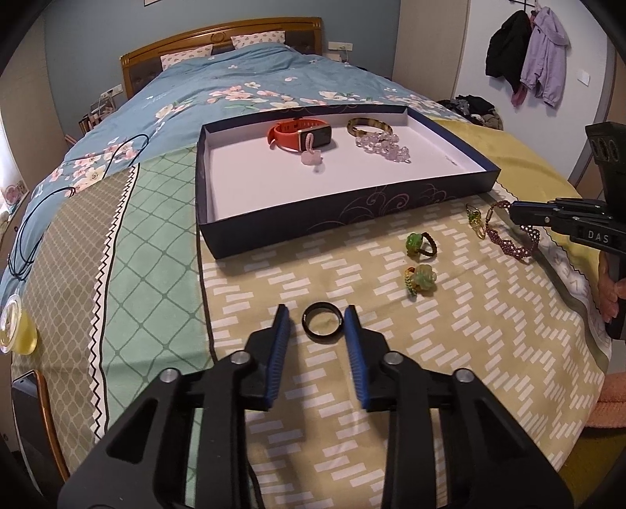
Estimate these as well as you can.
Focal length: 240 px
Query: Can you tell how far the spot at pixel [211, 250] is from the camera?
Result: around 14.5 centimeters
Query: What is the depth value of the spot at pixel [458, 279]?
Result: around 14.8 centimeters
Query: Where along the depth axis is the spot at pixel [501, 230], counting from the camera?
Result: around 18.3 centimeters
